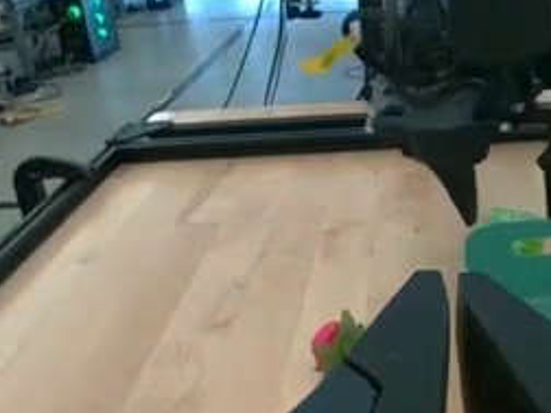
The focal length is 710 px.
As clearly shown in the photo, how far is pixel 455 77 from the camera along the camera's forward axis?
0.424 meters

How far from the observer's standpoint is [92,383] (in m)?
0.477

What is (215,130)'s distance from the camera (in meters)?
0.865

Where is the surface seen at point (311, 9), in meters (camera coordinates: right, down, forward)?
(0.068, -0.353, 1.268)

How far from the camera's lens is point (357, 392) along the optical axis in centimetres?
6.9

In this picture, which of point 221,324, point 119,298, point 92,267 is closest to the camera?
point 221,324

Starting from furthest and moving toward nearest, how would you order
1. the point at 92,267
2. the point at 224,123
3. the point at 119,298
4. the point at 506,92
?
the point at 224,123, the point at 92,267, the point at 119,298, the point at 506,92

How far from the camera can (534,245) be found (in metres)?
0.447

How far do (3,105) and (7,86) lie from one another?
31.6cm

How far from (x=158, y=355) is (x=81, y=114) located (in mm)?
3581

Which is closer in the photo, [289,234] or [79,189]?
[289,234]

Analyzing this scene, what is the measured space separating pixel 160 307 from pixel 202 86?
132.83 inches

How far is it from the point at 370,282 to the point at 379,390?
0.469 meters

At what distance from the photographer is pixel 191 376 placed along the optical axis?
0.467 meters

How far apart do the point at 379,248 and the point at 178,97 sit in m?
3.343

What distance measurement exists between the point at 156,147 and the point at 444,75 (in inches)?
18.44

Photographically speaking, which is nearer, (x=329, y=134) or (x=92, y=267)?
(x=92, y=267)

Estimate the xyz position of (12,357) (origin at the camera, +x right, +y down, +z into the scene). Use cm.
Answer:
(-17.5, 10.2, 51.7)

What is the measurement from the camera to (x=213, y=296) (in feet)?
1.810

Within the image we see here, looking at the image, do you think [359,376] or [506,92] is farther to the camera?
[506,92]

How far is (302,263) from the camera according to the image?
0.572 metres

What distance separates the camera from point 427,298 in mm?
94

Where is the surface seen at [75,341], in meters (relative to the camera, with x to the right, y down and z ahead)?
(-0.135, 0.094, 0.522)
